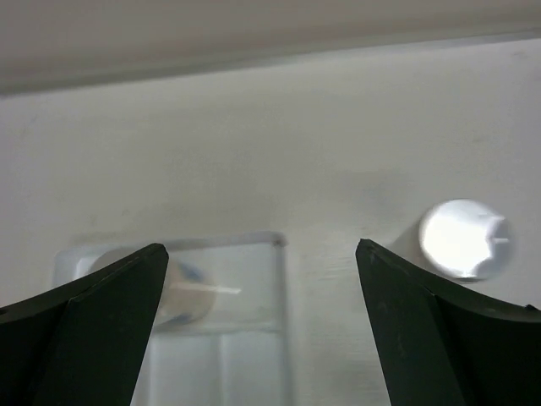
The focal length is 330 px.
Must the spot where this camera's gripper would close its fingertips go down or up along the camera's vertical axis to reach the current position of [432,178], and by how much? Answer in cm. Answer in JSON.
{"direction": "up", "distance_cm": 5.1}

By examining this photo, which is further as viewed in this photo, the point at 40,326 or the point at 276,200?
the point at 276,200

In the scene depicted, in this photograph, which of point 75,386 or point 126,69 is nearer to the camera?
point 75,386

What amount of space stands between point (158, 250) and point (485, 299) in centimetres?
11.6

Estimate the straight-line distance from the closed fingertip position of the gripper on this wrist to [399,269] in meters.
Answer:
0.06

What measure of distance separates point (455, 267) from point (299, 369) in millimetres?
204

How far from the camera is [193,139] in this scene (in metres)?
0.45

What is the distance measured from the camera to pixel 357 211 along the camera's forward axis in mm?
391

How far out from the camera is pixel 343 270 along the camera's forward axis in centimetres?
37.3

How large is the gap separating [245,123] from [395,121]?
19.3cm

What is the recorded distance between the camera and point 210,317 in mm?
371

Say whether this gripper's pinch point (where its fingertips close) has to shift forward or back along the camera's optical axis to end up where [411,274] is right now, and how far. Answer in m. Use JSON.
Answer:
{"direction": "back", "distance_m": 0.051}

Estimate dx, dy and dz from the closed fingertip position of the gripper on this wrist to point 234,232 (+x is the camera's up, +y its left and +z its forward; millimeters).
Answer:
(-12, 40, 251)

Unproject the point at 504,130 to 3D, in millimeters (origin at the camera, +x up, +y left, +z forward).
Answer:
(92, -283, 401)

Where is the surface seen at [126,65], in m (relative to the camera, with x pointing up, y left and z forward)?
(0.212, 0.220, 0.498)

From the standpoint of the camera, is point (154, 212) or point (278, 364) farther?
point (154, 212)

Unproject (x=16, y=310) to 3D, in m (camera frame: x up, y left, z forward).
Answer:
(-0.024, 0.059, 0.076)

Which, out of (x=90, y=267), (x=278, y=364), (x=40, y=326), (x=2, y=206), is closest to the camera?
(x=40, y=326)

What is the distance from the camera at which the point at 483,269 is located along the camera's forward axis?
0.718ft

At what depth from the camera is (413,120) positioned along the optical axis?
41.9 cm

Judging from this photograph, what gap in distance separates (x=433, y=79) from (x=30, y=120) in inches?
22.62

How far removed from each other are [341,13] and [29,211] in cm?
48.6

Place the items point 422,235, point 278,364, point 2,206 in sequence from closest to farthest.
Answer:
point 422,235
point 278,364
point 2,206

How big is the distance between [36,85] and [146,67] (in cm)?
18.2

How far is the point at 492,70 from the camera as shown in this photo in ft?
1.40

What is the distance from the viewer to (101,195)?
436mm

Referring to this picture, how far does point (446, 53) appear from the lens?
0.44m
